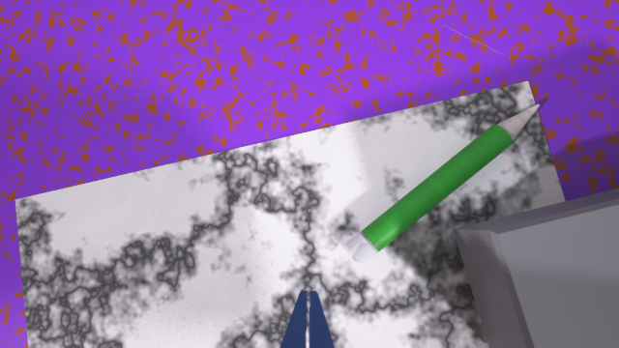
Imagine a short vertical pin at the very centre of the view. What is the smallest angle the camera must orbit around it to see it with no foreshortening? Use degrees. 80
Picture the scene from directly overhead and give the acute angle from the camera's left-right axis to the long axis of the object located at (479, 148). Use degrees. 39
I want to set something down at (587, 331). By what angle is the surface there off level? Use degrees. 0
